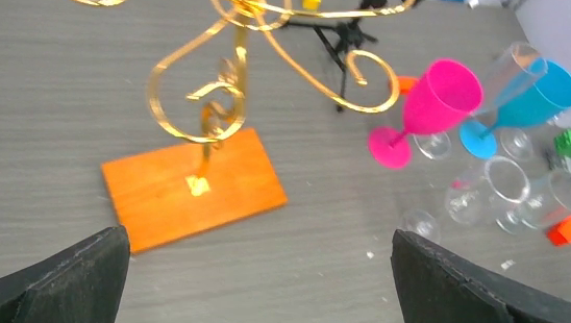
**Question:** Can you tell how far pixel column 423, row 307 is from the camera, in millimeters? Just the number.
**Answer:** 121

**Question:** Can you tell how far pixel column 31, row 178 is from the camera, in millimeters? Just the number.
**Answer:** 526

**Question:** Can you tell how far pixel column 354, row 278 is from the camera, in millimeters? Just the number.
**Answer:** 598

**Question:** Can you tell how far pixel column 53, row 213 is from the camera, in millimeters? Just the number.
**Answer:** 515

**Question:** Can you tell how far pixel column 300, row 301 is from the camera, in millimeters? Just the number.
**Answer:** 560

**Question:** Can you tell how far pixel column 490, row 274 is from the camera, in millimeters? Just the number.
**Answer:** 104

